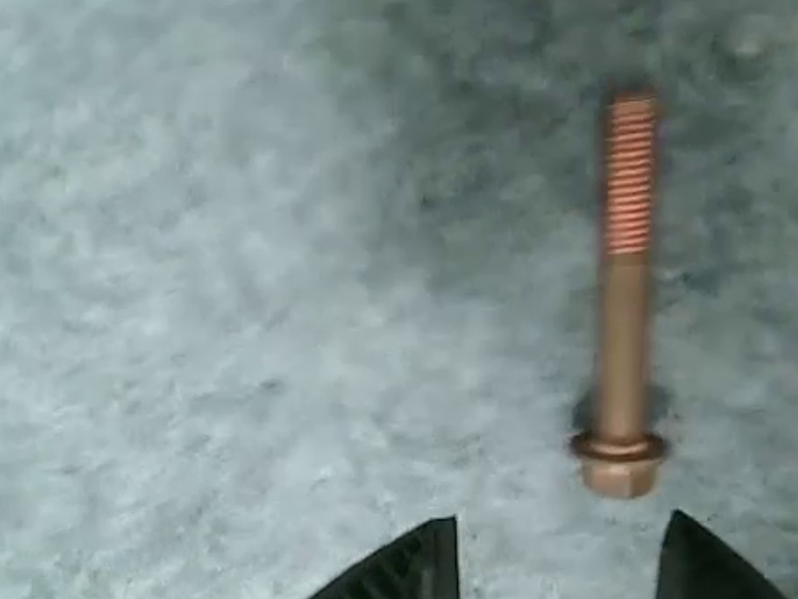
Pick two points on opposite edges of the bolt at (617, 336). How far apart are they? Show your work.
Real size: about 7.5 cm
Edge pixels: (617, 93), (617, 496)
Size in the image = 496 - 93 = 403 px
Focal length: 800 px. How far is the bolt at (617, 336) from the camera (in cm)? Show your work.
Distance from the camera = focal length * real size / size in the image = 800 * 7.5 / 403 = 14.9 cm
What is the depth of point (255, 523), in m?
0.18
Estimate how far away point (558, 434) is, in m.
0.17
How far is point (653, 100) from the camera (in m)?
0.14
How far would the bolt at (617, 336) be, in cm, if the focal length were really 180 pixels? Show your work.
Distance from the camera = focal length * real size / size in the image = 180 * 7.5 / 403 = 3.3 cm
